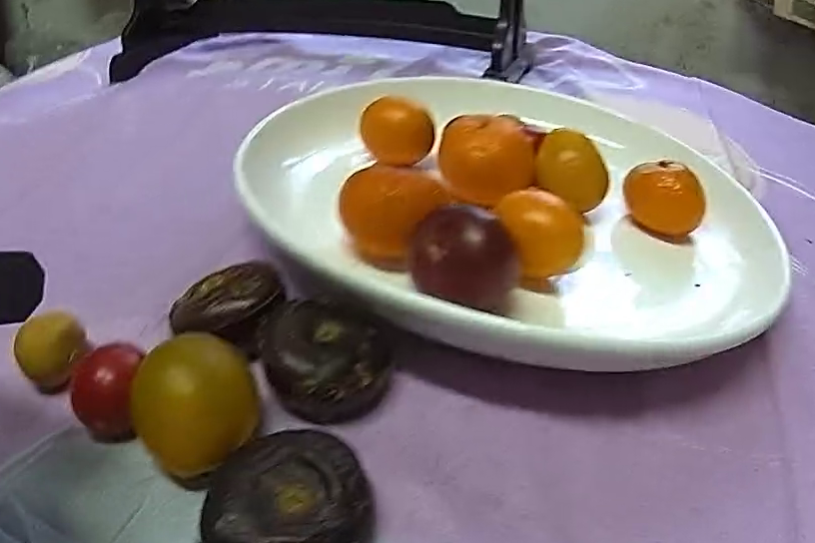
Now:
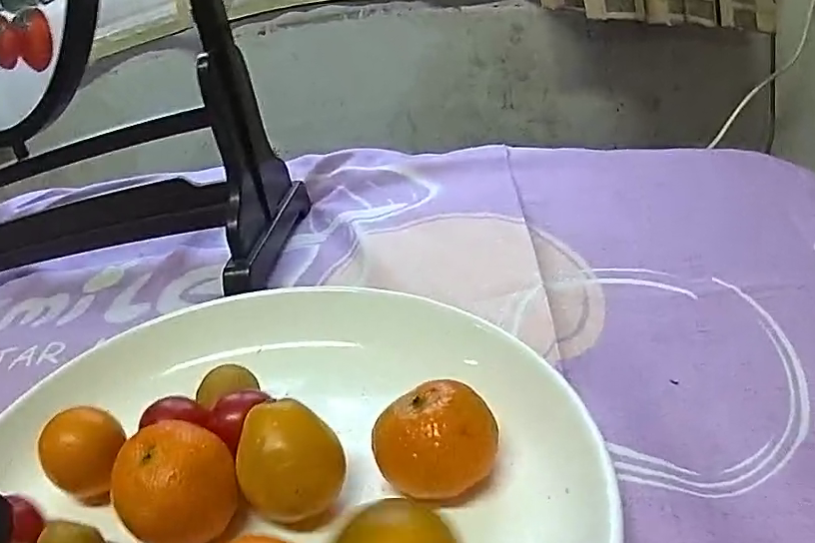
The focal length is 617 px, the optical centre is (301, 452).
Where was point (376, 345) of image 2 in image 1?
[613, 145]
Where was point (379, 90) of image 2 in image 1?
[571, 13]
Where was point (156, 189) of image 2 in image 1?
[422, 5]
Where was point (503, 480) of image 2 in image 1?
[703, 239]
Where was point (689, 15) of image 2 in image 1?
out of view
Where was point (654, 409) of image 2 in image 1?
[796, 247]
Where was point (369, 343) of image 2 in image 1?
[608, 142]
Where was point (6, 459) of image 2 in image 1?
[315, 124]
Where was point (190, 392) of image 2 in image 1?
hidden
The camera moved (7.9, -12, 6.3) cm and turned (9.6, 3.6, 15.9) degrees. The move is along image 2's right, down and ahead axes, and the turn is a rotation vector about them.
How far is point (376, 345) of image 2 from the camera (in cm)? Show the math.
Match in image 1: (613, 145)
Lens distortion: too large to triangulate
Estimated depth ≈ 26.4 cm
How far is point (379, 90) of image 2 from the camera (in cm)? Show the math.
Match in image 1: (571, 13)
Lens distortion: too large to triangulate
Estimated depth ≈ 85.1 cm
